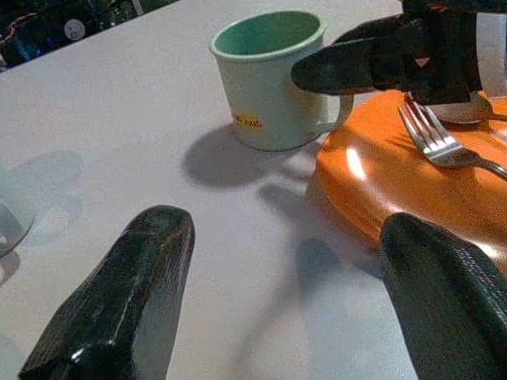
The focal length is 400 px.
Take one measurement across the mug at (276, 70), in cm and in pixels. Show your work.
Actual span ≈ 10.5 cm
Endpoints: (261, 15), (298, 145)
Apparent span = √((298 − 261)² + (145 − 15)²) = 135 px
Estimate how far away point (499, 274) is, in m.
0.069
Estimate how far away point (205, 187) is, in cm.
29.1
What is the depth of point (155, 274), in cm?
7.1
